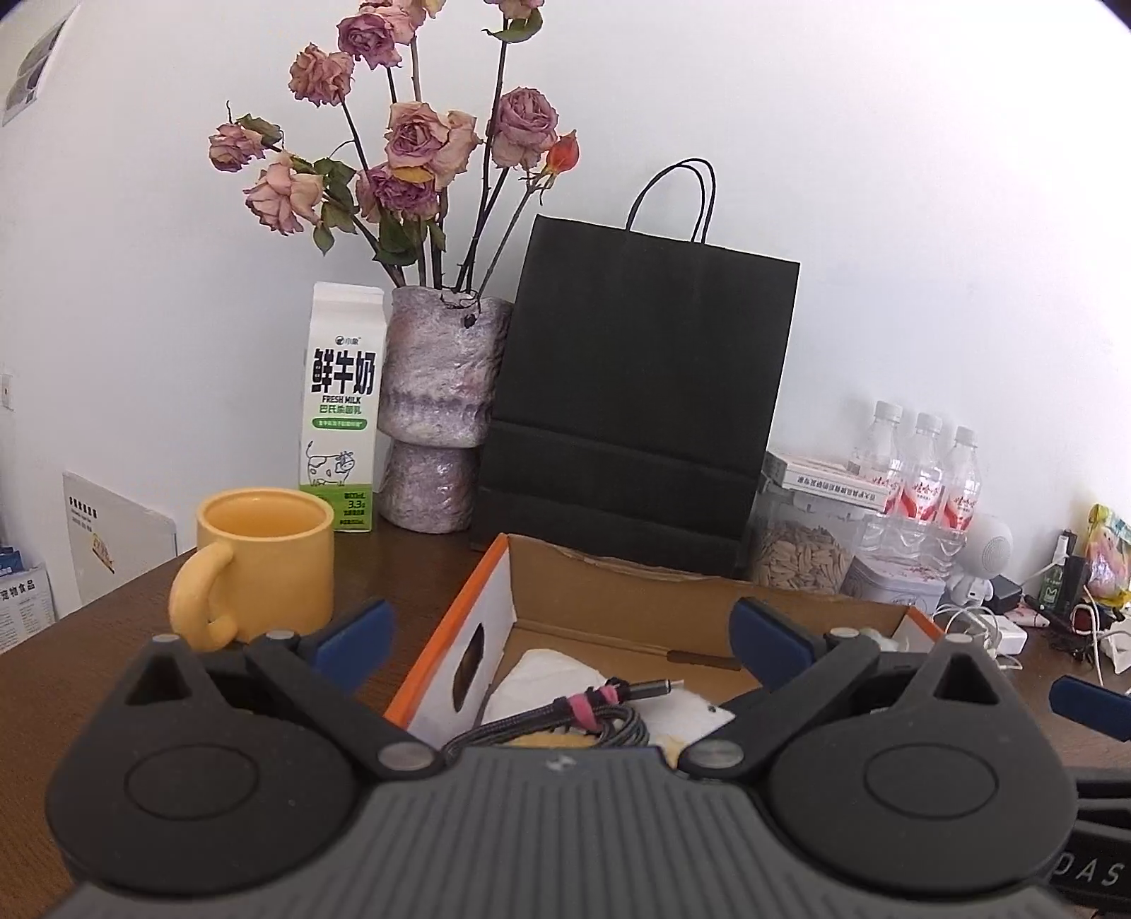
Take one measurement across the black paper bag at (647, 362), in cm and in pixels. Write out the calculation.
Real size ≈ 24.9 cm
Endpoints: (508, 336), (778, 388)
Size in the image = √((778 − 508)² + (388 − 336)²) = 275 px
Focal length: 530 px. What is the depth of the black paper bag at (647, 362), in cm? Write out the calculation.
Distance = focal length × real size ÷ size in the image = 530 × 24.9 ÷ 275 = 48.0 cm
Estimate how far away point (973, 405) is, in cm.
51.7
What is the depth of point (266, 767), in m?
0.051
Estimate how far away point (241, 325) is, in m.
0.621
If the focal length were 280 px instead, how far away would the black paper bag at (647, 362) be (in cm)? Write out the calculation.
Distance = focal length × real size ÷ size in the image = 280 × 24.9 ÷ 275 = 25.4 cm
